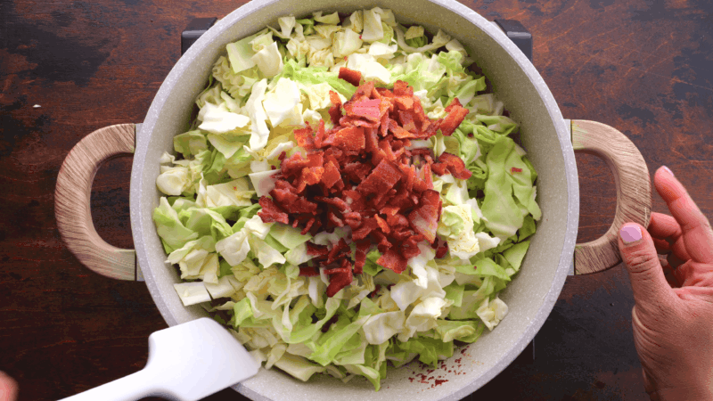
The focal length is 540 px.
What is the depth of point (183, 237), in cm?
36.2
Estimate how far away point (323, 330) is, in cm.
37.0
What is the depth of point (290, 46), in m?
0.378
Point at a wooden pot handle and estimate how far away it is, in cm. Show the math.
Pixel: (81, 195)
Opposite edges: (92, 133), (94, 270)
Span in the image = sqrt((94 - 92)**2 + (270 - 133)**2) = 137 px
Physical span ~ 9.1 cm
Distance from the camera = focal length * physical span / span in the image = 540 * 9.1 / 137 = 35.9 cm
